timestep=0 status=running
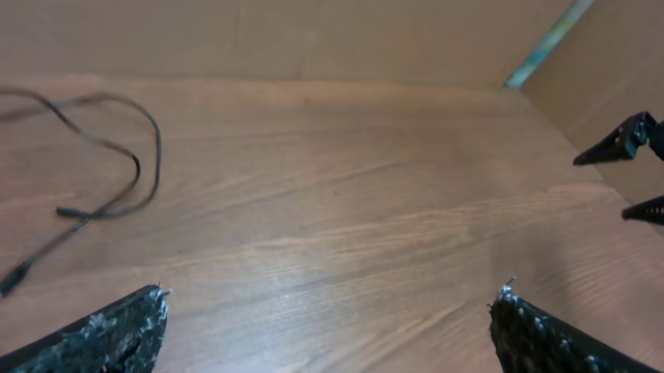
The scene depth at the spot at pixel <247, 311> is forty-two centimetres.
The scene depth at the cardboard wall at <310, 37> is sixty-eight centimetres.
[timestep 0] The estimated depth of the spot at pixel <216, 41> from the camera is sixty-one centimetres.
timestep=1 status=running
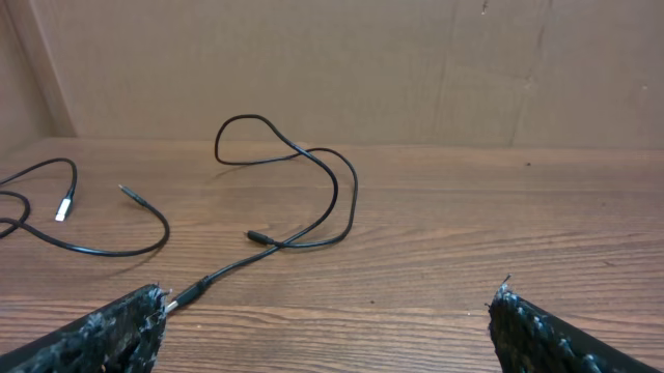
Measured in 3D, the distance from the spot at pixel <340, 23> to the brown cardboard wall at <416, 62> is fourteen centimetres.
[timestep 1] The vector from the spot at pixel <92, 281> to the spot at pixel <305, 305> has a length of twenty-one centimetres.
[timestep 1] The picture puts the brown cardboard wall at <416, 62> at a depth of fifty-five centimetres.
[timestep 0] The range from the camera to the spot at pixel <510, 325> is nine centimetres.
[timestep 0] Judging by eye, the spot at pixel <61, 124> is fifty centimetres from the camera.
